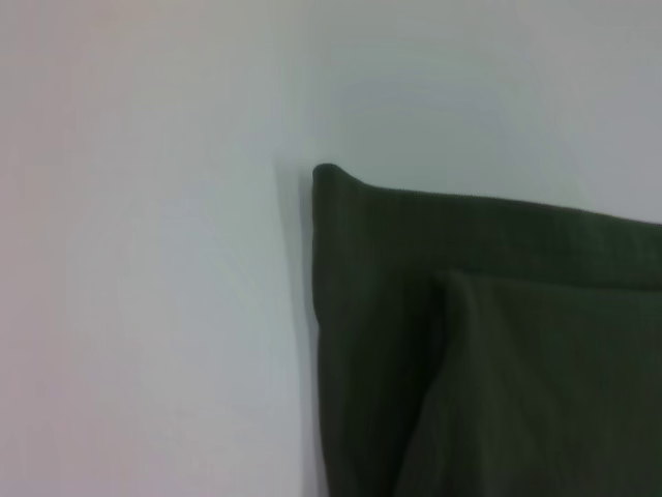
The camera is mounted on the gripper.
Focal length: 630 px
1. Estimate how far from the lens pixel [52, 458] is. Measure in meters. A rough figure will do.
0.18
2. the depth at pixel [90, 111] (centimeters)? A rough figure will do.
23
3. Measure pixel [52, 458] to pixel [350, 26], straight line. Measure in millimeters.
216
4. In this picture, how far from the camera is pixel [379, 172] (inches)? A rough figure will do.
10
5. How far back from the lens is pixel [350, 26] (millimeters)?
292
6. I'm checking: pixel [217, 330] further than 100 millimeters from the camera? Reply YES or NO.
YES
